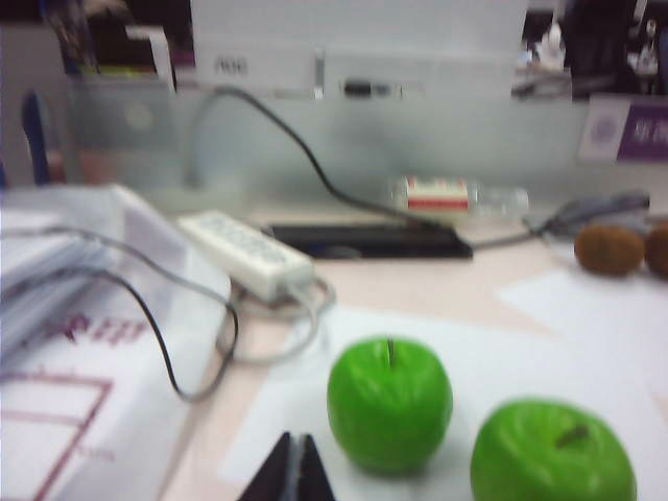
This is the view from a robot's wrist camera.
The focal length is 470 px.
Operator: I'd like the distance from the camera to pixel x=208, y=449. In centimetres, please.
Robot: 31.1 cm.
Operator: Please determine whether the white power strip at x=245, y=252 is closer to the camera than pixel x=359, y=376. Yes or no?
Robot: No.
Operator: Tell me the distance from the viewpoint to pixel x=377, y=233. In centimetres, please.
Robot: 61.9 cm.
